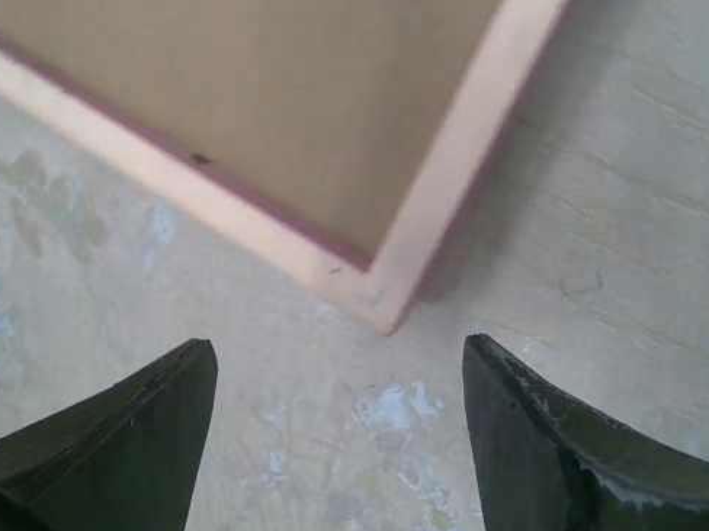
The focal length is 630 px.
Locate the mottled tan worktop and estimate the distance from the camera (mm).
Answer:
(692, 257), 193 mm

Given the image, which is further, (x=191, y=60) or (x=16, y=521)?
(x=191, y=60)

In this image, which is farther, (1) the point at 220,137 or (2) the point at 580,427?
(1) the point at 220,137

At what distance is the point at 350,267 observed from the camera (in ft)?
0.689

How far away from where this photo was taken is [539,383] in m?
0.116

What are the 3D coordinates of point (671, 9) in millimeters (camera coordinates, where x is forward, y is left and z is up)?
(181, -95, 77)

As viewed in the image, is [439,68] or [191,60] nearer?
[439,68]

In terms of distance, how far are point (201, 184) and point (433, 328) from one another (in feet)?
0.323

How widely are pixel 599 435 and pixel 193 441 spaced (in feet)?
0.265

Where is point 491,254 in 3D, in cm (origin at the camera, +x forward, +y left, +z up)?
(21.6, -4.8, 0.4)

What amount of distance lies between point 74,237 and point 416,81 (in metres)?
0.171

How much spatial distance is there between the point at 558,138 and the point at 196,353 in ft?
0.438

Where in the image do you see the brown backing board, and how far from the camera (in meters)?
(227,41), 0.222 meters

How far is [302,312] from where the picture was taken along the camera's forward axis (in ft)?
0.808

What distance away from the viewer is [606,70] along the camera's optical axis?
0.191m

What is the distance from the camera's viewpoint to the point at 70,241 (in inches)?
11.07

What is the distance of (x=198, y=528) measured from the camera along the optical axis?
0.288 m

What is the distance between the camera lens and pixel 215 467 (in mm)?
277

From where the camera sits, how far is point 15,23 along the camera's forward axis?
0.250 meters
